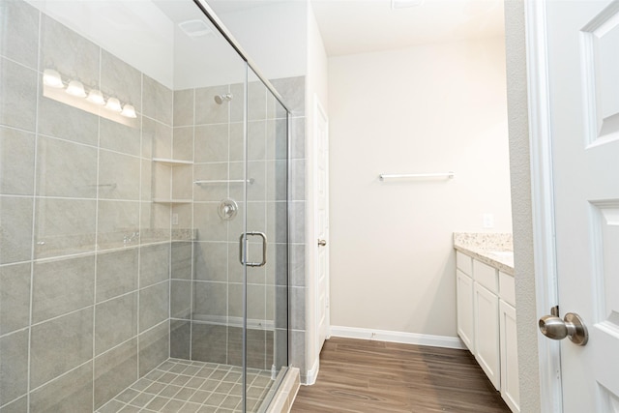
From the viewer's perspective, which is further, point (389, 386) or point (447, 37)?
point (447, 37)

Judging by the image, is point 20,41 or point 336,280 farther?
point 336,280

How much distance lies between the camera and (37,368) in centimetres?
89

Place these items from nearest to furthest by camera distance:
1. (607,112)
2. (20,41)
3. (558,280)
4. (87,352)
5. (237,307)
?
(607,112), (558,280), (20,41), (87,352), (237,307)

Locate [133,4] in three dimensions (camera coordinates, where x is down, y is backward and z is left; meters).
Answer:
(-0.98, -1.27, 0.85)

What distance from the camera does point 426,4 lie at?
2039 millimetres

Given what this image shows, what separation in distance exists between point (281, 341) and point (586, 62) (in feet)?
6.35

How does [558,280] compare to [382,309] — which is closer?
[558,280]

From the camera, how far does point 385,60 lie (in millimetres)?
2625

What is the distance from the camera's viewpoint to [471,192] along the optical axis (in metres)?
2.43

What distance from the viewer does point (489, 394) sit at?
5.82 ft

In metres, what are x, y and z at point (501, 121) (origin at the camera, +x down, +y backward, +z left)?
(-0.78, -2.40, -1.75)

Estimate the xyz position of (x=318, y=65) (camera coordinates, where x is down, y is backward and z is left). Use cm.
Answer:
(-124, -232, -8)

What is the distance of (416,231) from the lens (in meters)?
2.52

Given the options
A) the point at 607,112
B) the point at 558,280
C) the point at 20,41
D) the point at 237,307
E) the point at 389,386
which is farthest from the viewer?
the point at 389,386

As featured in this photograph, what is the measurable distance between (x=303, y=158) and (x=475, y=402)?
6.51ft

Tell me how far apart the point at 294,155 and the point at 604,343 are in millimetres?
1726

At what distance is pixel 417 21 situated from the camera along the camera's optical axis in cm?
222

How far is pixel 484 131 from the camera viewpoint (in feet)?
7.97

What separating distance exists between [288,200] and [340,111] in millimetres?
1287

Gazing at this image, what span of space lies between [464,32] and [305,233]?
7.56ft

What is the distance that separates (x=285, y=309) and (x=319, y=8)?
233 cm

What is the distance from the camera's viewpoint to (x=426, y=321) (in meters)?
2.46
